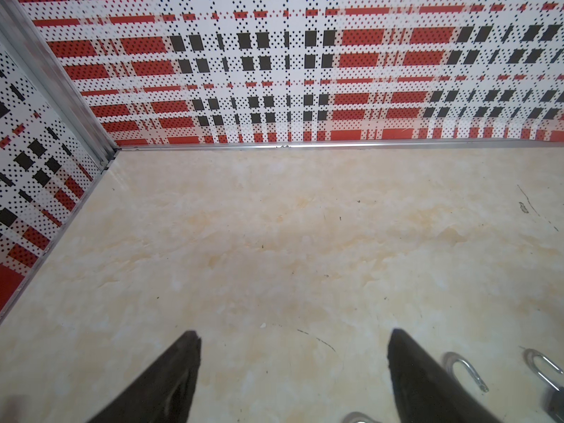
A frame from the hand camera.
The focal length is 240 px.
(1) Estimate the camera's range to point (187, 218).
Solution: 15.5 inches
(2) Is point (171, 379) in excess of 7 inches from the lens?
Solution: No
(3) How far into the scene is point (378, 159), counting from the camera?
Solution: 17.8 inches
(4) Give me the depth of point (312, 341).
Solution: 10.8 inches
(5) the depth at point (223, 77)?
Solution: 17.4 inches
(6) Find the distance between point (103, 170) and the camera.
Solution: 20.4 inches
